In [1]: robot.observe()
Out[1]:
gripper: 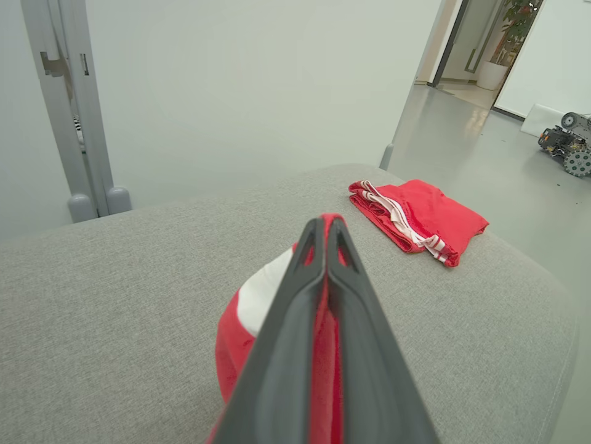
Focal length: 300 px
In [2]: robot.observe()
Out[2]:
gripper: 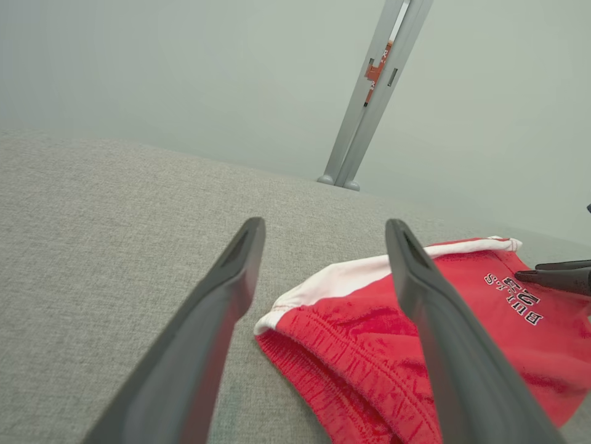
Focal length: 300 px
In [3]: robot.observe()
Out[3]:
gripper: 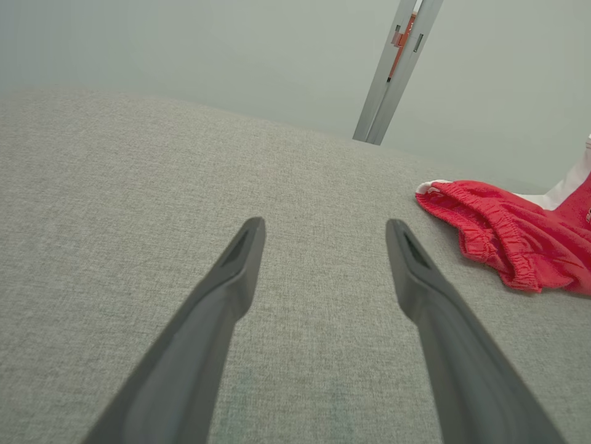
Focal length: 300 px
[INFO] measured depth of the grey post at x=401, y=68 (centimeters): 62.2
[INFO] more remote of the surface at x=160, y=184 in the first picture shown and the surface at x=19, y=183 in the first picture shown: surface at x=160, y=184 in the first picture shown
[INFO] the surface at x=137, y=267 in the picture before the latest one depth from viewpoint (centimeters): 20.2
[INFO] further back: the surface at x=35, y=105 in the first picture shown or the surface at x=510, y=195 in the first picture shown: surface at x=510, y=195 in the first picture shown
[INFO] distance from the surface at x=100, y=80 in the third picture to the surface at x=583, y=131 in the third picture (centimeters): 116.5
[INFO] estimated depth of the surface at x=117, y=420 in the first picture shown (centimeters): 21.3
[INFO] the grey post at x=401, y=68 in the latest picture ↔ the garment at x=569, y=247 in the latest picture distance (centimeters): 52.1
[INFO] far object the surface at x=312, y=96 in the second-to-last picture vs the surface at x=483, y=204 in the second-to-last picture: surface at x=483, y=204 in the second-to-last picture
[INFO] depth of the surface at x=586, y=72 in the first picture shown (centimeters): 259.2
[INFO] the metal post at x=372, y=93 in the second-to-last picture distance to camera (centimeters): 59.3
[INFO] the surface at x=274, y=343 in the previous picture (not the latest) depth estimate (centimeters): 18.0
